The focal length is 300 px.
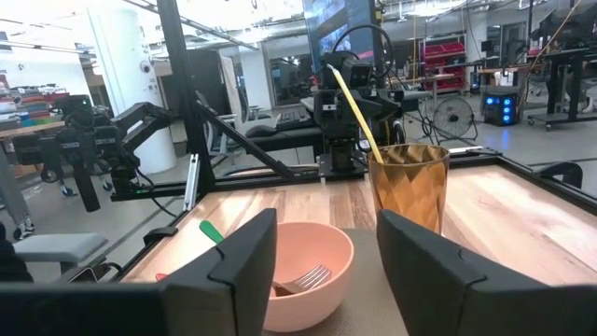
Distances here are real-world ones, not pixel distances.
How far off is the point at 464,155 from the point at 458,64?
15.923ft

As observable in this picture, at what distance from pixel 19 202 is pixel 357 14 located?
3137mm

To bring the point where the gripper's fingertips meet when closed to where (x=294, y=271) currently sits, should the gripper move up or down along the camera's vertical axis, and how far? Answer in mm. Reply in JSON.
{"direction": "down", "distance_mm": 113}

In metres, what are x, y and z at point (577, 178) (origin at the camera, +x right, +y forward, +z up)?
(0.517, 0.556, -0.017)

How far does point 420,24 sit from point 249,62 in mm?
2786

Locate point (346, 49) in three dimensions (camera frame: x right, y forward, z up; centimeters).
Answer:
(17.1, 109.1, 43.6)

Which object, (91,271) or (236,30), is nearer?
(91,271)

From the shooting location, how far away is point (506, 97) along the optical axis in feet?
14.201

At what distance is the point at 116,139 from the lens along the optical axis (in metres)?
0.754

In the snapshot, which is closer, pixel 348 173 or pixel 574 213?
pixel 574 213

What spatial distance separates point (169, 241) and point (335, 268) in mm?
341

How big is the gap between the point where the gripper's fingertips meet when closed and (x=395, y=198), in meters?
0.238

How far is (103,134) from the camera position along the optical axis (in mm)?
746

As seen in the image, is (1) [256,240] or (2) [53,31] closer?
(1) [256,240]

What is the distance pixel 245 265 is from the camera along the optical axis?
6.7cm

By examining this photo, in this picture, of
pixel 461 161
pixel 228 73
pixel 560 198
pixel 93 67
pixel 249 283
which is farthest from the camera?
pixel 93 67

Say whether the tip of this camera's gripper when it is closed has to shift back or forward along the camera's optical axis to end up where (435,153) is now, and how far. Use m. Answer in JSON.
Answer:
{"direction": "forward", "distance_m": 0.231}

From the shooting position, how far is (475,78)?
4.892 meters

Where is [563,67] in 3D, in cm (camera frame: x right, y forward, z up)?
(344.6, 390.8, 132.8)

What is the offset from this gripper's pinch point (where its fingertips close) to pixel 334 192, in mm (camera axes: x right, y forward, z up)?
(68, 569, -33)

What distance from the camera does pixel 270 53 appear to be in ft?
16.629

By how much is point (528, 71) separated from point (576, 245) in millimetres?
5008

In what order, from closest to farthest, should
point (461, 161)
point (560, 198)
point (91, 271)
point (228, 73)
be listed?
point (91, 271)
point (560, 198)
point (461, 161)
point (228, 73)

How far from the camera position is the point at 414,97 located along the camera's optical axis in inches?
44.10

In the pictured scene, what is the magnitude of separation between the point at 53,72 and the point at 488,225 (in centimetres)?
553.5

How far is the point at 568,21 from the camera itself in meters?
3.677

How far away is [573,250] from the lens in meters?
0.379
